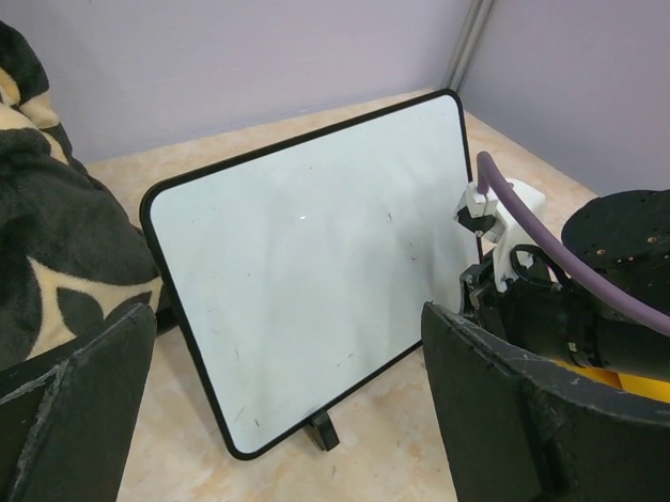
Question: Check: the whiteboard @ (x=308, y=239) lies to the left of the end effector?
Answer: no

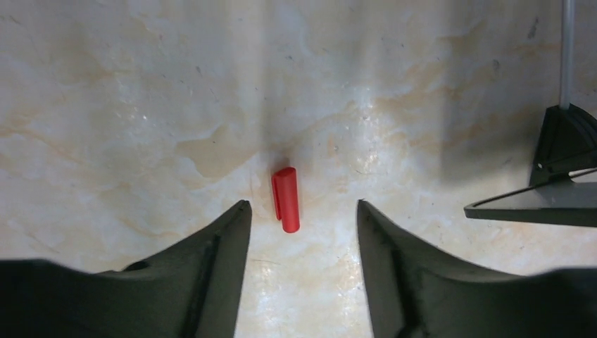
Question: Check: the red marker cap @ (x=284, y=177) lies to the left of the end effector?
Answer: yes

